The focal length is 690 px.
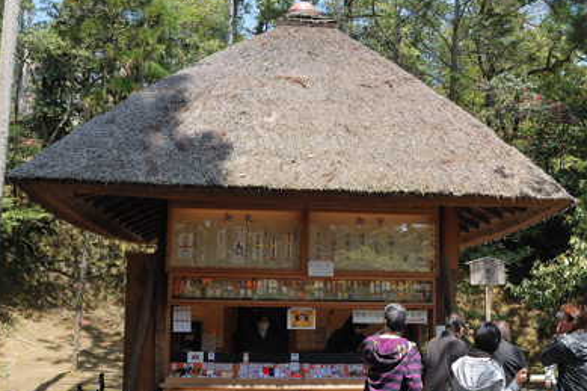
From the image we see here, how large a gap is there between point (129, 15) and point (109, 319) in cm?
930

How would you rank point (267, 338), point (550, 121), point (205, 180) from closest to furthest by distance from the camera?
point (205, 180)
point (267, 338)
point (550, 121)

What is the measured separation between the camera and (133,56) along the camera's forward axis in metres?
17.6

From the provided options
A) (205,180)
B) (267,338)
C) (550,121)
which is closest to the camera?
(205,180)

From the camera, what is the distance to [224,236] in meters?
7.69

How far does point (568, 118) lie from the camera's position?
1958 cm

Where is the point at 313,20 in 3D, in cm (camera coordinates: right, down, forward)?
(30, -257, 1032)

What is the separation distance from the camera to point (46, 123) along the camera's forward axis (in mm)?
23114

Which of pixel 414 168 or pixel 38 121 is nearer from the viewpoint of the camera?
pixel 414 168

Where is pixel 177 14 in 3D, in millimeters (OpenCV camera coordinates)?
(-3118, -4885, 19233)

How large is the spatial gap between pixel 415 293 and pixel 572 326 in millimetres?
2454

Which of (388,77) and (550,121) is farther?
(550,121)

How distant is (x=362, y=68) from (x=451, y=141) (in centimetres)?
185

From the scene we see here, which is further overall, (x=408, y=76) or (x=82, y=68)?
(x=82, y=68)

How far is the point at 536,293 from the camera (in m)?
13.4

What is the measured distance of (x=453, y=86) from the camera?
19139 mm

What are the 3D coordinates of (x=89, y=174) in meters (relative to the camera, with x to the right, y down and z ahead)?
(-1.99, -0.20, 6.95)

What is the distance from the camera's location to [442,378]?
663 centimetres

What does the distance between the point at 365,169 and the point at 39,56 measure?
56.0ft

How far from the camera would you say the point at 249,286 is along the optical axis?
7628 mm

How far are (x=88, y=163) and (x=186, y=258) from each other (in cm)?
142

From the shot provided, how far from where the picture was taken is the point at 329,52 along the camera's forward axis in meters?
9.50

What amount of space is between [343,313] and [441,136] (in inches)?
119
